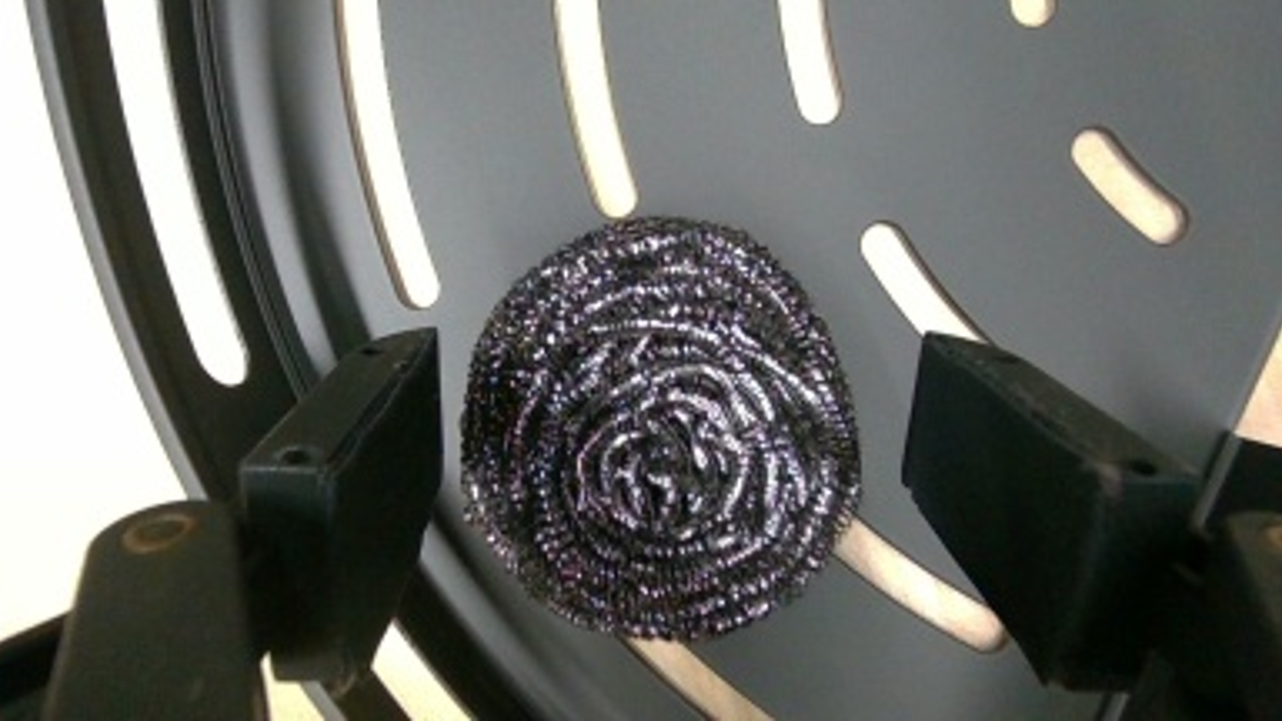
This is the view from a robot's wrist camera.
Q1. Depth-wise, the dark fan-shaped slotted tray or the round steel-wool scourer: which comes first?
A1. The round steel-wool scourer.

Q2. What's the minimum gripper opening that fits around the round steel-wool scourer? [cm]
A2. Around 5.3 cm.

